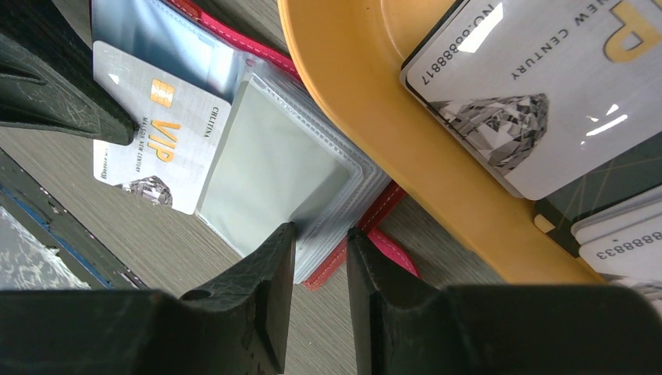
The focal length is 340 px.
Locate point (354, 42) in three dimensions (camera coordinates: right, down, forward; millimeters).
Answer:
(8, -43, 97)

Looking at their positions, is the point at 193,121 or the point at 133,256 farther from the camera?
the point at 133,256

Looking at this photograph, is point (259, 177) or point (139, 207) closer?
point (259, 177)

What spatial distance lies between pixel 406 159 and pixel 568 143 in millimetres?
44

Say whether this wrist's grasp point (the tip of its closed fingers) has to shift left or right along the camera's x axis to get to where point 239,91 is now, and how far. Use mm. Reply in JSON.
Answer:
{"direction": "left", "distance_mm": 30}

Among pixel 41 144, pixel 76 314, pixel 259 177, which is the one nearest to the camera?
pixel 76 314

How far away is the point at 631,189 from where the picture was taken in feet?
0.290

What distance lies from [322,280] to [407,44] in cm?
11.6

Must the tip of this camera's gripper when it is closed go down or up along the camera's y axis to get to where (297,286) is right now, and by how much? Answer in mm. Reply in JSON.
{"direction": "down", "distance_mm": 38}

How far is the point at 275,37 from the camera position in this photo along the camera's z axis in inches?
5.00

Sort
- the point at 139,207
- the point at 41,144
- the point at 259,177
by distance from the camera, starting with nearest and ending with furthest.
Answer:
1. the point at 259,177
2. the point at 139,207
3. the point at 41,144

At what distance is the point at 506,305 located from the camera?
34 millimetres

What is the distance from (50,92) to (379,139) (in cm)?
13.2

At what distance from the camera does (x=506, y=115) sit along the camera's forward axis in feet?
0.302

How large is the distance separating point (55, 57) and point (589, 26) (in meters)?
0.167

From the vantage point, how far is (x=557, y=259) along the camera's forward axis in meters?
0.102

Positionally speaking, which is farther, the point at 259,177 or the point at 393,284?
the point at 259,177

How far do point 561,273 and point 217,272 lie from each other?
20.0 centimetres

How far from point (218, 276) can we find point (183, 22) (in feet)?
0.318

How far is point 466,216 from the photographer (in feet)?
0.288

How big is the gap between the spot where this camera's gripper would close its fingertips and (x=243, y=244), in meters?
0.042

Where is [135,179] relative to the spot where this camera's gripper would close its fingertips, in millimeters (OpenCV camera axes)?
(-95, -24, 22)

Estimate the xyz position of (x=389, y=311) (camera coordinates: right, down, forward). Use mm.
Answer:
(9, 18, 51)

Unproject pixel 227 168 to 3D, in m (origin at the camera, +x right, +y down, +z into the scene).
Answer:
(-0.044, -0.010, 0.148)

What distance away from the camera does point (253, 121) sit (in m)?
0.129

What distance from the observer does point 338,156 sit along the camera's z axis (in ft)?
0.390

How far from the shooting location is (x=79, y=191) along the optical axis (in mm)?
271
